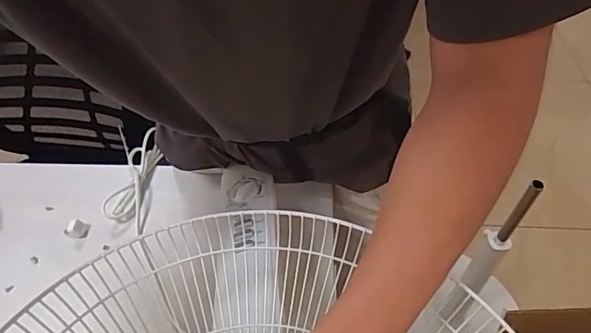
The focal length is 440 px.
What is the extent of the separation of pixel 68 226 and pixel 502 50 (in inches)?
22.92

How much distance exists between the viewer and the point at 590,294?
5.260 feet

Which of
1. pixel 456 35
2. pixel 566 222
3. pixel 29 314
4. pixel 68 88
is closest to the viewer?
pixel 456 35

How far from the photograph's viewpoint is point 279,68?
359mm

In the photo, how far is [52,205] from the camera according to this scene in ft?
2.160

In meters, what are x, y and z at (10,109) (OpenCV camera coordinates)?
(-0.583, -0.117, 0.905)

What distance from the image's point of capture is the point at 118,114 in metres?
0.926

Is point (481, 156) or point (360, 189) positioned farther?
point (360, 189)

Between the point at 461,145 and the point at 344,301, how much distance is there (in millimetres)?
139

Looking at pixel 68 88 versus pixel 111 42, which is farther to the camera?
pixel 68 88

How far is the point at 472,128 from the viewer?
307 mm

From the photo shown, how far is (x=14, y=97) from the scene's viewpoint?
2.960 feet

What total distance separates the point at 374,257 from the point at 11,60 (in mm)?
895

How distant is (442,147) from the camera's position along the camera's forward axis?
0.321m

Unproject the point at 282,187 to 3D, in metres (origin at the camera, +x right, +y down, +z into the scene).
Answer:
(-0.019, 0.031, 0.649)

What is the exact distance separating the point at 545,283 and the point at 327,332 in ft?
5.899

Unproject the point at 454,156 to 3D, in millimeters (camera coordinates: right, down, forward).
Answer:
(112, -7, 311)

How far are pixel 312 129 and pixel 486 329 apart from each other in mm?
262

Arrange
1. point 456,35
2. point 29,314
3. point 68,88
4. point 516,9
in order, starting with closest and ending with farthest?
1. point 516,9
2. point 456,35
3. point 29,314
4. point 68,88

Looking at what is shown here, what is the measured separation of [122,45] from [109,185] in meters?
0.393

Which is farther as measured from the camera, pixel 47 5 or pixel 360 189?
pixel 360 189

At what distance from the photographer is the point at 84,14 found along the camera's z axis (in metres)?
0.298

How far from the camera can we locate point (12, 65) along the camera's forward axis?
89.1 centimetres
